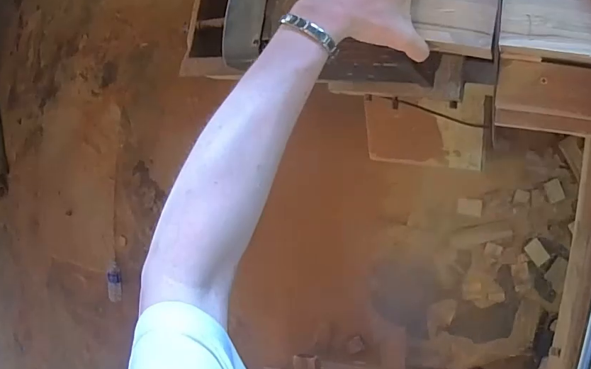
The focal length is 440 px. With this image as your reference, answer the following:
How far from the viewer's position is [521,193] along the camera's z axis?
104.4cm

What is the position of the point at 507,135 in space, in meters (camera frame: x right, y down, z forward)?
(0.564, -0.140, 1.071)

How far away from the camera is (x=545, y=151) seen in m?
1.022

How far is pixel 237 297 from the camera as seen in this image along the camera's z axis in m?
1.461

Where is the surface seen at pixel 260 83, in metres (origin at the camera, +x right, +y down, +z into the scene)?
(-0.027, -0.073, 0.313)

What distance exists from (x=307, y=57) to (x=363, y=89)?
501 millimetres

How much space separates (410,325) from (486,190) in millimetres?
450

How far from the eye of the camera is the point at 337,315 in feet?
4.264

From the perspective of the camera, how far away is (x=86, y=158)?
191.4 centimetres

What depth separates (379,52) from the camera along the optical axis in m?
0.463

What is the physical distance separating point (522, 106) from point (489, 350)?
3.196ft

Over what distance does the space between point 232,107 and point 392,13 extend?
0.158m

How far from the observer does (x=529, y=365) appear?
1.031 meters

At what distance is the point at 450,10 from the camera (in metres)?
0.363

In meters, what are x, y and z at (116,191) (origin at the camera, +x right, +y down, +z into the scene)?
(-0.801, 0.018, 1.815)

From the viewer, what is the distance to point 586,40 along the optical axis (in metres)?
0.300
